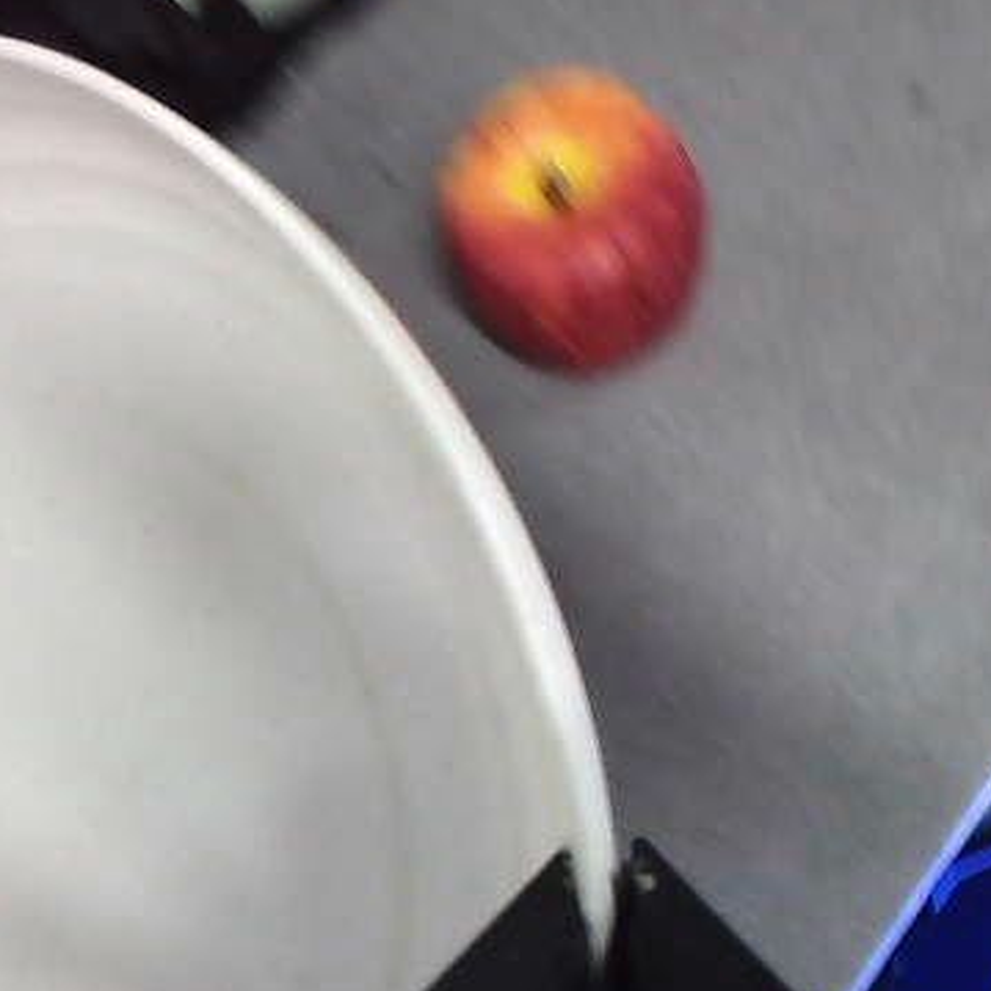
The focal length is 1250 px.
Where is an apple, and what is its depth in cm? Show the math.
Location: (572, 219)
Endpoints: (478, 327), (667, 122)
Apparent span = √((667 - 478)² + (327 - 122)²) = 279 px
Physical span ≈ 7.8 cm
Distance from the camera = focal length · physical span / apparent span = 1250 · 7.8 / 279 = 34.9 cm
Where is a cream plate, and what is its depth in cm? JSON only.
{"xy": [89, 685], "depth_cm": 18.5}
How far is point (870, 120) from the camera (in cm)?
39.1
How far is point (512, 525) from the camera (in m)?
0.115
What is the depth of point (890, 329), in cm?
36.9
